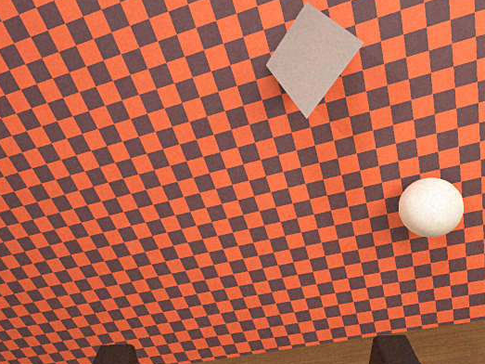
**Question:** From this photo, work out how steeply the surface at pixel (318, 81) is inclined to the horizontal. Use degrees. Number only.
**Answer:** 64

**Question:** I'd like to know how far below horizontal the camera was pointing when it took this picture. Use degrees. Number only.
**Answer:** 65

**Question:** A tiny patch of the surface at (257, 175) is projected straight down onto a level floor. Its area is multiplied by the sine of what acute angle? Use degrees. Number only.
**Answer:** 90

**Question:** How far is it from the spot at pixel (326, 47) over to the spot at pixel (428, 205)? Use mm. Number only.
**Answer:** 192

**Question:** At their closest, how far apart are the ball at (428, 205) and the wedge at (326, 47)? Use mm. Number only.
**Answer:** 153

